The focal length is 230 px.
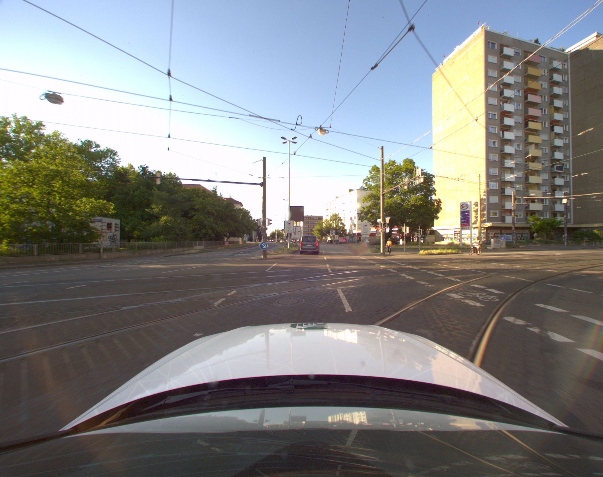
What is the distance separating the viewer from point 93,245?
65.4 feet

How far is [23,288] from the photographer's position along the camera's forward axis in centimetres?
766

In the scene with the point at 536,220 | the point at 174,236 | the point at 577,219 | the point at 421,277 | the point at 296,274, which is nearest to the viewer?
the point at 421,277

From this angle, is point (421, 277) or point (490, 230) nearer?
point (421, 277)

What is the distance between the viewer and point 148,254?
991 inches

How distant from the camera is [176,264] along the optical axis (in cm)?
1546

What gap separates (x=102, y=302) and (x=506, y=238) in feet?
158

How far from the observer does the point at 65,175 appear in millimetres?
17349

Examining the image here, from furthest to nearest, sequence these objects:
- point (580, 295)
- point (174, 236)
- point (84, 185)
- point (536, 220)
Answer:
point (536, 220) > point (174, 236) > point (84, 185) > point (580, 295)

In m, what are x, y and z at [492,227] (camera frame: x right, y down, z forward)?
(36.14, -1.86, 43.62)

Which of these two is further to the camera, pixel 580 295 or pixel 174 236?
pixel 174 236

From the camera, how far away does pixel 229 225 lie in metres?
48.6

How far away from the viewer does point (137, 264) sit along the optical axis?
1526cm

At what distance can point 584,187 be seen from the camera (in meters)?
48.4

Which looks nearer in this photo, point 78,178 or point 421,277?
point 421,277

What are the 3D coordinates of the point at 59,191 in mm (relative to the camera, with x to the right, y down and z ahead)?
(-18886, -3497, 17337)

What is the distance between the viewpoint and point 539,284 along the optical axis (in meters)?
7.64

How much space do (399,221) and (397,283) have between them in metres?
30.6

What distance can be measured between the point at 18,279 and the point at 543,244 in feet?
201

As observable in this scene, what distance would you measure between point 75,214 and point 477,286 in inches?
1064

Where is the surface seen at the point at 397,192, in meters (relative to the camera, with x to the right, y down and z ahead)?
(17.18, -8.29, 42.16)

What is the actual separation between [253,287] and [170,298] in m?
2.34

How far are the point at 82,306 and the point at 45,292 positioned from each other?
288 cm
